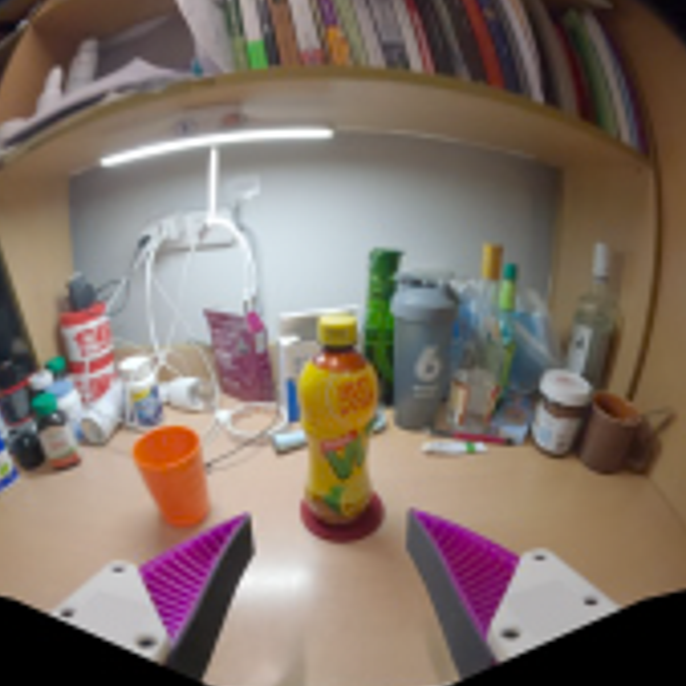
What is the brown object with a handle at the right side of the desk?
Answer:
A mug
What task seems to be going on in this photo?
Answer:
Handling a drink bottle on a coaster
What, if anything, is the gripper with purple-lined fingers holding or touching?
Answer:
The gripper is open and not holding anything.
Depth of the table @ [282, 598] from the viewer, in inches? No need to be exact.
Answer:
10 inches
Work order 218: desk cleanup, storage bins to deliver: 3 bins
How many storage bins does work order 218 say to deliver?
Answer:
Work order 218 says to deliver 3 bins.
